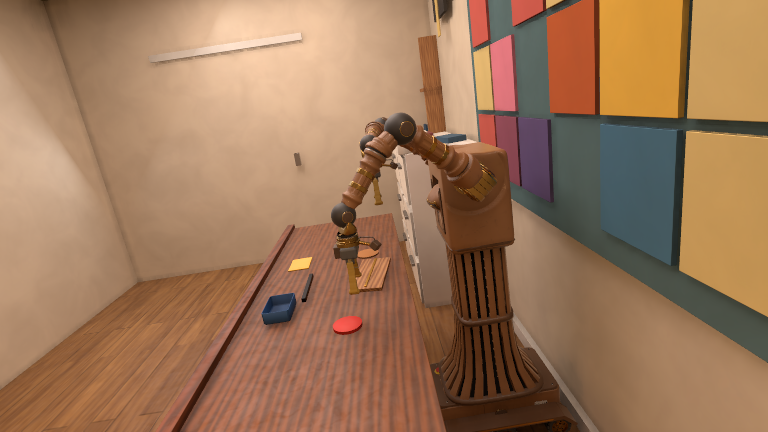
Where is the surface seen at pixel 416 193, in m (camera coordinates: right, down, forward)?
(0.209, -0.145, 2.622)

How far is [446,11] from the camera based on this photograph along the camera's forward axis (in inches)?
111.51

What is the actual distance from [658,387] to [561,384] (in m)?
0.74

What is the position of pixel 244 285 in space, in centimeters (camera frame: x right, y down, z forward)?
(-127.8, 63.7, 373.0)

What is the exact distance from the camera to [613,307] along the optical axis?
1.33 metres

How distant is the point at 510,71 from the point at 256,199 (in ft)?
9.74

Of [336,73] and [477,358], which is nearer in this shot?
[477,358]

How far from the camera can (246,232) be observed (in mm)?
4152

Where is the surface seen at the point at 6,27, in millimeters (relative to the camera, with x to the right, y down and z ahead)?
(-2889, -1443, 3116)

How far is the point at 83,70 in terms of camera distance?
368.5 cm

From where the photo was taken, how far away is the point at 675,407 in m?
1.09

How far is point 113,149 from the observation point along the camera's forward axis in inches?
152.67

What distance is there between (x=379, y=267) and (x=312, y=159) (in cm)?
258.9

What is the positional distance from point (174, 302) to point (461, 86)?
301.4cm

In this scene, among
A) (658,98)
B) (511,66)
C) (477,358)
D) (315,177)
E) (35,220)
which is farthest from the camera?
(315,177)

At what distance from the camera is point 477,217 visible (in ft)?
4.70

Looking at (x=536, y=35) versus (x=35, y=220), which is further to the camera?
(x=35, y=220)

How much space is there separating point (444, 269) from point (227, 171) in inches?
95.45

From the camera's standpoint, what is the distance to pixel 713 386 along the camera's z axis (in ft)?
3.10

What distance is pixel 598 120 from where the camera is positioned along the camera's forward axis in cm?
118.0

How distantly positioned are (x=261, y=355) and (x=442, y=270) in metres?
1.78

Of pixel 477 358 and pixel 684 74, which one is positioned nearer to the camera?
pixel 684 74

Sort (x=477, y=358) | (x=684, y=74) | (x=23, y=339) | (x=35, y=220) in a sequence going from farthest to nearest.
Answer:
(x=35, y=220) > (x=23, y=339) > (x=477, y=358) > (x=684, y=74)
